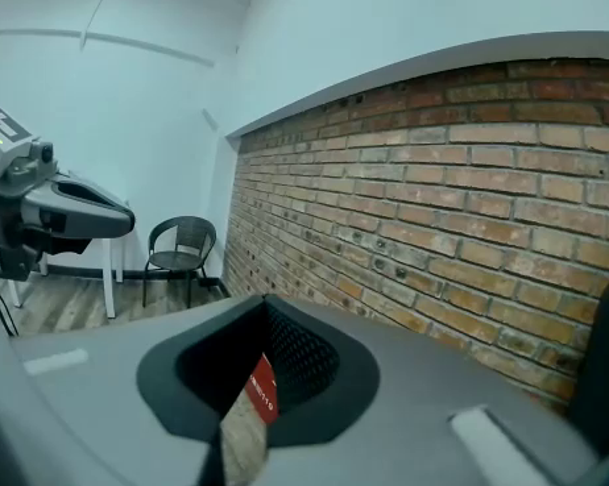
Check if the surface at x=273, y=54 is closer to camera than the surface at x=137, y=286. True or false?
True.

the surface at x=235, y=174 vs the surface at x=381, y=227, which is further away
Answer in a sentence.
Given the surface at x=235, y=174 and the surface at x=381, y=227, the farther one from the lens is the surface at x=235, y=174.

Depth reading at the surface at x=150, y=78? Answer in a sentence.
Measured from the camera, the surface at x=150, y=78 is 963 millimetres away.

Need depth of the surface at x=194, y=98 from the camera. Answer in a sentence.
The camera is separated from the surface at x=194, y=98 by 1246 millimetres.

